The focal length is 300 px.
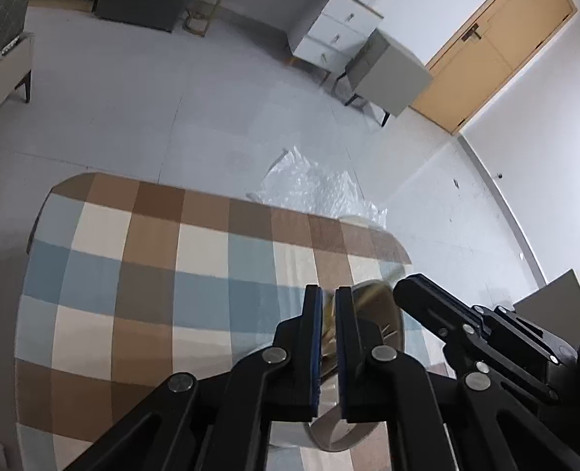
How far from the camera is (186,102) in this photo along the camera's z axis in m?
1.010

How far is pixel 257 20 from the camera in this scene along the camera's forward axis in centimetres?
167.3

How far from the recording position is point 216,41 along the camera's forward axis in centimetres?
138.4

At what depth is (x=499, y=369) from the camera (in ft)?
0.346

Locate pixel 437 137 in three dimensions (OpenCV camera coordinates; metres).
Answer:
(1.301, -0.878, 2.360)

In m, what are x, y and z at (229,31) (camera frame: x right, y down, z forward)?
(-0.413, -1.237, 1.519)

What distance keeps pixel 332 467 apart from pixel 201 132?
0.994 metres

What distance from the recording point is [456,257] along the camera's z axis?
1338 millimetres

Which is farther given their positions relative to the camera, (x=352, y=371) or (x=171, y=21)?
(x=171, y=21)

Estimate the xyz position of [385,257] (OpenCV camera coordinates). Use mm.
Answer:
(163, 38, 499)

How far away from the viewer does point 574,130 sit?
160.0 cm

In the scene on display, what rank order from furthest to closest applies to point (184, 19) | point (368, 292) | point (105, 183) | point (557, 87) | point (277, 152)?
point (557, 87), point (184, 19), point (277, 152), point (105, 183), point (368, 292)

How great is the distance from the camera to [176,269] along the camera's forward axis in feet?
1.041

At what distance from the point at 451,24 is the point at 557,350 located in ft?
8.431

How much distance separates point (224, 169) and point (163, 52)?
2.481 feet

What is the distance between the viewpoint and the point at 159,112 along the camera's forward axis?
918 mm

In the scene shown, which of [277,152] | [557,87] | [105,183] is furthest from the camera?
[557,87]

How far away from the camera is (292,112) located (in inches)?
52.09

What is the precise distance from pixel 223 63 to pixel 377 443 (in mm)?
1536

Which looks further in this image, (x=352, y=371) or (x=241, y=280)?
(x=241, y=280)

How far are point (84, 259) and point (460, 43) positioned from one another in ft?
9.085

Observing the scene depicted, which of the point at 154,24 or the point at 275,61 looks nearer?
the point at 154,24

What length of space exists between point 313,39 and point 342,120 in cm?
51.2
